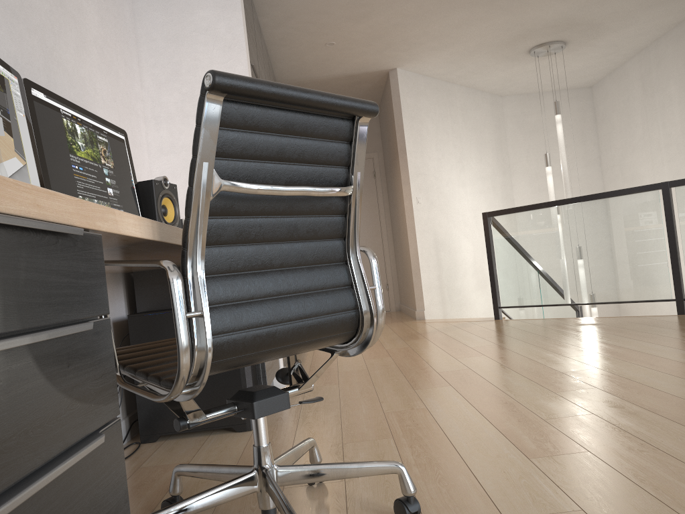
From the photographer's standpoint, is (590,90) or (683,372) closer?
(683,372)

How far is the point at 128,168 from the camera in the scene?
2398 millimetres

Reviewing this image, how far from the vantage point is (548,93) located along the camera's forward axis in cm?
799

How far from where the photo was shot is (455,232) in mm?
6849

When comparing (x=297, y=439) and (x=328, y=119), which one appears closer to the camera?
(x=328, y=119)

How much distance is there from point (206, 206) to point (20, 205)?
0.47 meters

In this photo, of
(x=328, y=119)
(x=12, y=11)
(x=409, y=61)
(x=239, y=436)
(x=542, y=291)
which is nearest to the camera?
(x=328, y=119)

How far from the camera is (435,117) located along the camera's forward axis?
679cm

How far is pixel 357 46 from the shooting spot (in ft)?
18.4

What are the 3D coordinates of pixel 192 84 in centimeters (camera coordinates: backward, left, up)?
(-331, 83, 96)

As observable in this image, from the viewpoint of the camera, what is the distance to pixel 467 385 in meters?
2.82

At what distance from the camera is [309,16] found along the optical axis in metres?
4.84

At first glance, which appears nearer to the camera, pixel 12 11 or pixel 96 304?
pixel 96 304

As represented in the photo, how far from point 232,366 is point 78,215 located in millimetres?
504

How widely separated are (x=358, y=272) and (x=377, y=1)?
12.6ft

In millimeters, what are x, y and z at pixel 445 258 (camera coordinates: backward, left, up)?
(-6655, -1152, -15)

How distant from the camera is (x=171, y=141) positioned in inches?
130

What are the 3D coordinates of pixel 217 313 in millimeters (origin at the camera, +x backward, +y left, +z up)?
(-1165, 245, -112)

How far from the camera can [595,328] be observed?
13.8 feet

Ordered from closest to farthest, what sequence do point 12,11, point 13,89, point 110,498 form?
point 110,498 → point 13,89 → point 12,11

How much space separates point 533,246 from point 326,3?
8.77 ft

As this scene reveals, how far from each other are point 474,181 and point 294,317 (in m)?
6.29

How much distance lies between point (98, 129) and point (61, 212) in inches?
62.2
